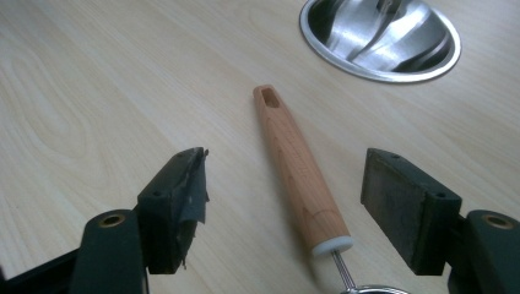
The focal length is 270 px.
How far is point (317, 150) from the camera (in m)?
0.179
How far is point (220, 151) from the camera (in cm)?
17.7
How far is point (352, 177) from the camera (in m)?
0.169
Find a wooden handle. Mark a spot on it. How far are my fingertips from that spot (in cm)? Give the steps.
Where the fingertips would meet: pixel (280, 167), depth: about 11.2 cm
Wooden handle: pixel (321, 224), depth: about 13.1 cm
Forward = object depth - fingertip depth = 13.1 - 11.2 = 1.9 cm
Right of the fingertips: about 2.2 cm
Down from the fingertips: about 3.0 cm
Straight-line distance = sqrt(forward^2 + right^2 + down^2) = sqrt(1.9^2 + 2.2^2 + 3.0^2) = 4.2 cm
